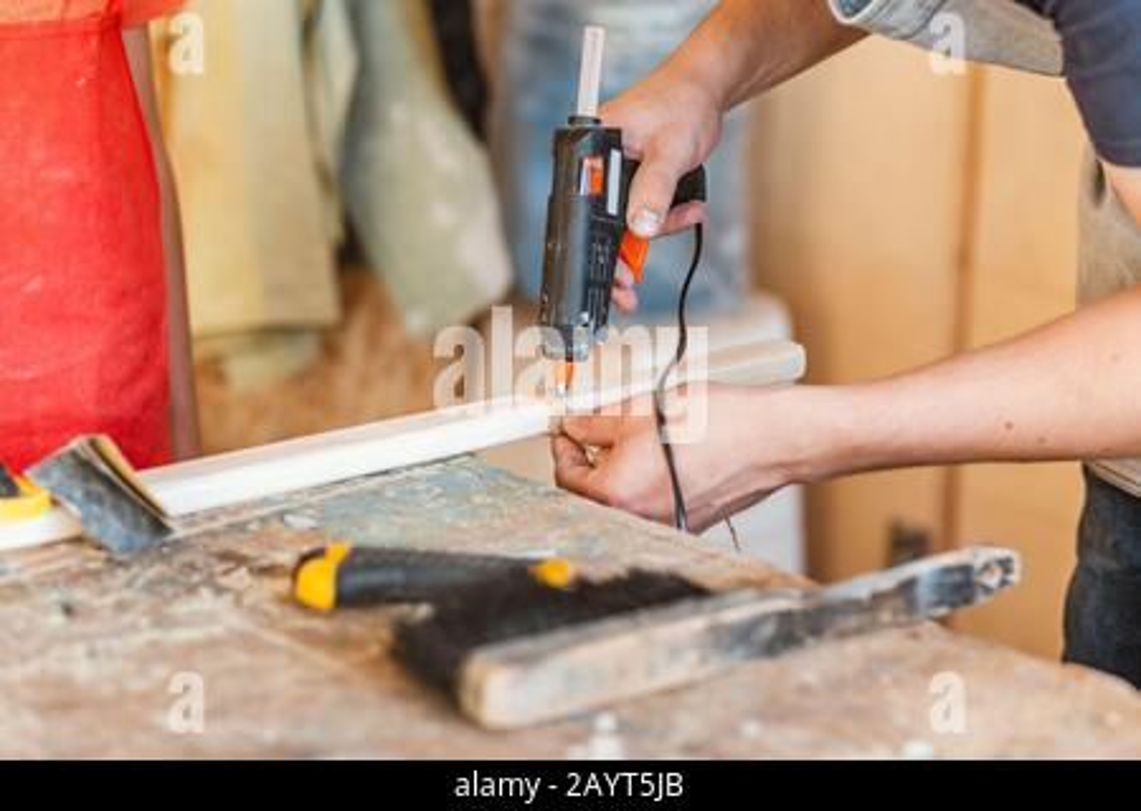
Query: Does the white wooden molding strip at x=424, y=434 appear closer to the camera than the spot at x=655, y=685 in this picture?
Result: no
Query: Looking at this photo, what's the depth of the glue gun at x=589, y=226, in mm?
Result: 1522 millimetres or so.
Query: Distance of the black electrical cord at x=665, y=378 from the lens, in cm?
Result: Its depth is about 152.1 centimetres.
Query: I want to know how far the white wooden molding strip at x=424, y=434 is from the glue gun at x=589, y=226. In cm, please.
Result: About 14.5 centimetres.
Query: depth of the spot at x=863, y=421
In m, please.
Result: That's 1.432 metres.
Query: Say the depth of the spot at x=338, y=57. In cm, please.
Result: Close to 219.7 centimetres.
